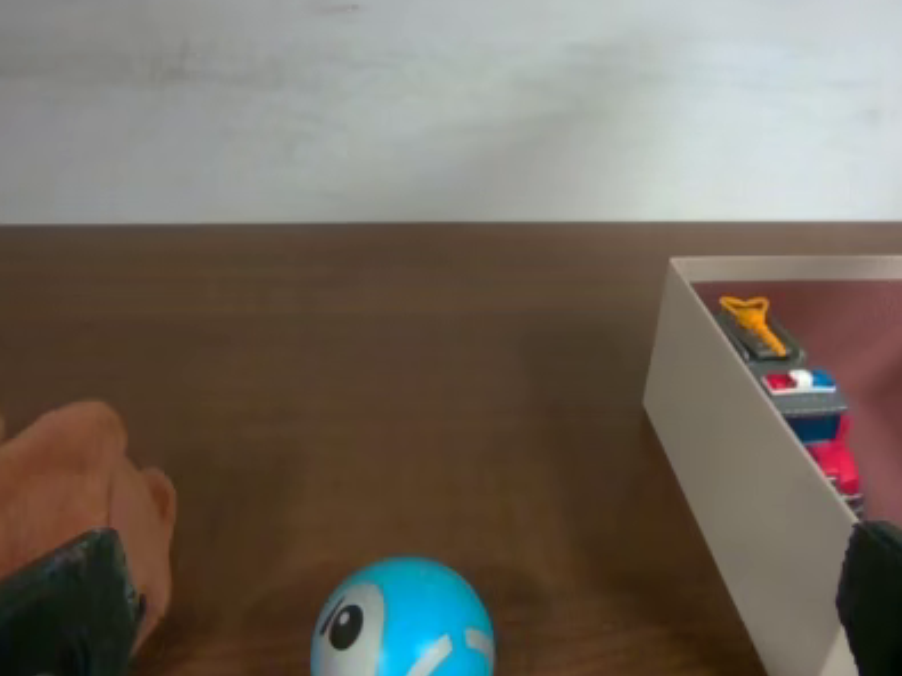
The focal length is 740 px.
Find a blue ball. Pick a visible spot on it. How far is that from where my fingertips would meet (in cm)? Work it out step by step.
Where the fingertips would meet: pixel (488, 565), depth ≈ 9.5 cm
Blue ball: pixel (405, 629), depth ≈ 21.9 cm
Forward = object depth - fingertip depth = 21.9 - 9.5 = 12.4 cm
Right of the fingertips ≈ -2.6 cm
Down from the fingertips ≈ 6.3 cm
Straight-line distance = √(forward² + right² + down²) = √(12.4² + (-2.6)² + 6.3²) = 14.1 cm
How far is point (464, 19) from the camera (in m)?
0.547
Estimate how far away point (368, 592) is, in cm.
22.9
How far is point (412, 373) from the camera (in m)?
0.431
